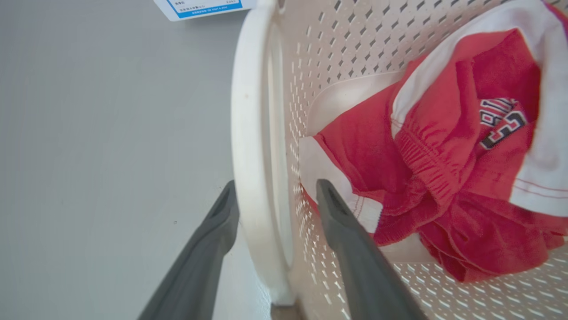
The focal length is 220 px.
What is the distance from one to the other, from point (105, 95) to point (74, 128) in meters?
0.062

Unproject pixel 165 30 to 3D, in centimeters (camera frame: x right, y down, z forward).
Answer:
(-14.9, -17.4, 26.5)

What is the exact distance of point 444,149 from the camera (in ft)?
0.462

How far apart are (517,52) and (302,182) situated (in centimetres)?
18.4

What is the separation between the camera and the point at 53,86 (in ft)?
0.927

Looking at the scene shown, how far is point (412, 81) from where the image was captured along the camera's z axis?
160 millimetres

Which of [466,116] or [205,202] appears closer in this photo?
[466,116]

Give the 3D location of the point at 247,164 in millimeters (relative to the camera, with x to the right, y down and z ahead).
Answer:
(-12, -1, 69)

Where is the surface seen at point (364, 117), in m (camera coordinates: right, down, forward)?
(0.070, -0.045, 0.188)

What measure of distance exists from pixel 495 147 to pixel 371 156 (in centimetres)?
8.5

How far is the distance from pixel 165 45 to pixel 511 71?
34.7 centimetres

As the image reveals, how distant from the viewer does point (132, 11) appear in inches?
10.77

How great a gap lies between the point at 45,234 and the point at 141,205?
15.1cm

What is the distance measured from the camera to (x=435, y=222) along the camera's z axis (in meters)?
0.167

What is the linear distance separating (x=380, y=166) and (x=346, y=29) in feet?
0.347

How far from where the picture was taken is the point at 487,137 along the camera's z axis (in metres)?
0.156

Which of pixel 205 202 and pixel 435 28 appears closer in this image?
pixel 435 28

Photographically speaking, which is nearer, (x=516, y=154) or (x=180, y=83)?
(x=516, y=154)

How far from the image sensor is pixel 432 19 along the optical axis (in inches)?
6.00

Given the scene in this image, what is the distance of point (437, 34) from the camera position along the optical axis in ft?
0.541

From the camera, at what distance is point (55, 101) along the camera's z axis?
0.919 ft
